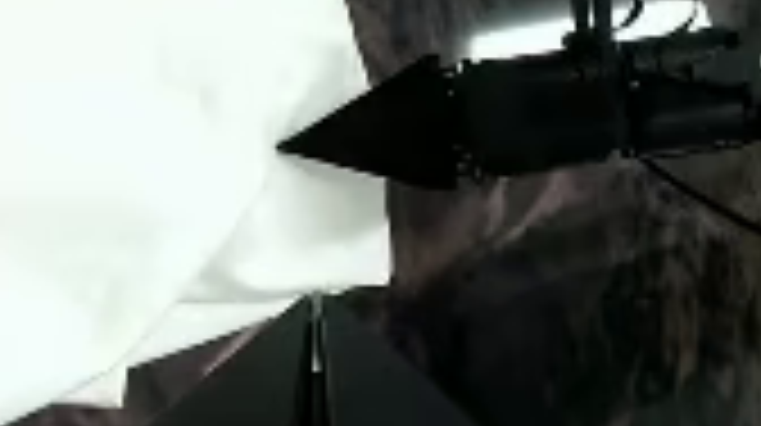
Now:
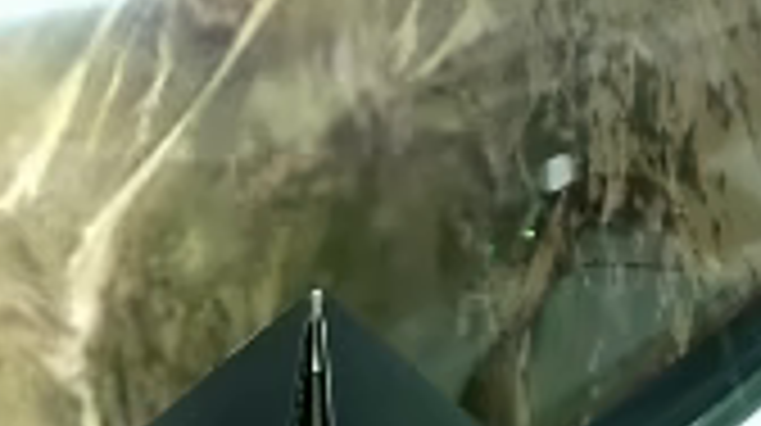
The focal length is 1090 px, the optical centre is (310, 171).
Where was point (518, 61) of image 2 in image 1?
[598, 228]
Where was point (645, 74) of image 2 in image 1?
[714, 250]
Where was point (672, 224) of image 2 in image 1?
[741, 393]
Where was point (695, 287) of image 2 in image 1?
out of view
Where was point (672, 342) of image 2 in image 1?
out of view
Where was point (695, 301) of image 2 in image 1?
out of view
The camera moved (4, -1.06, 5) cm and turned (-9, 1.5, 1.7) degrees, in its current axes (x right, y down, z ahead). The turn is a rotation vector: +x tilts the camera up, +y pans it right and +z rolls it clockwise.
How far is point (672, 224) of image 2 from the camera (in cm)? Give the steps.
In image 1: (741, 393)
Lens distortion: small
Corrected for the turn = (741, 393) rotated by (9, -1.5, -1.7) degrees = (705, 206)
Shift in x = 705 − 672 = 33 px
Pixels from centre = 705 − 310 = 395 px
Depth = (focal length × move right − pixels from centre × move ahead) ÷ shift = (1090 × 4 − 395 × 5) ÷ 33 = (4360 − 1975) ÷ 33 = 2385 ÷ 33 = 72.3 cm
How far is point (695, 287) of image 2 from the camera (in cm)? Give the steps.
In image 1: out of view, so can't triangulate
Depth by eye ≈ 73.0 cm
